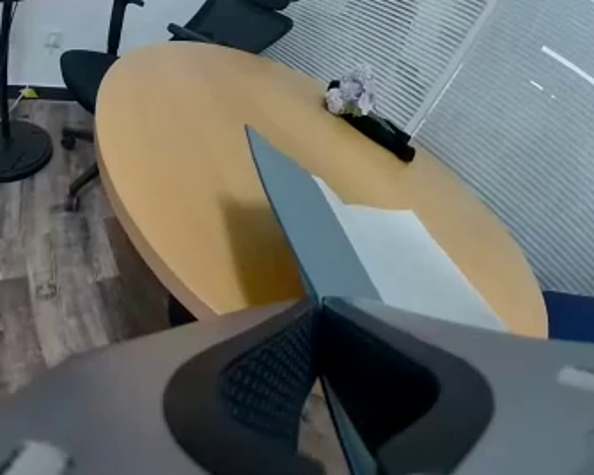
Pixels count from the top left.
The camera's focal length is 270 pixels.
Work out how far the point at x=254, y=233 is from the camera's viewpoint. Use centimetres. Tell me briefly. Looks like 22.0 centimetres.
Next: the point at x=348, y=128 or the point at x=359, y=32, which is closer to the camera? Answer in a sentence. The point at x=348, y=128 is nearer.
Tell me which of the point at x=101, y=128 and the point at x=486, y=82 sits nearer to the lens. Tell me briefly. Going with the point at x=101, y=128.
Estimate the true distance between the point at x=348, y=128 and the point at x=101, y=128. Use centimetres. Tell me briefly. roughly 51.4 centimetres
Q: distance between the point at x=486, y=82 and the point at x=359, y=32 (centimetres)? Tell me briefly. ~62.3 centimetres
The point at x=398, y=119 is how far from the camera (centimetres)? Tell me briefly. Looks like 96.2 centimetres.
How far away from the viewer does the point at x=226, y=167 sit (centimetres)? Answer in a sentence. It's about 26.0 centimetres away.
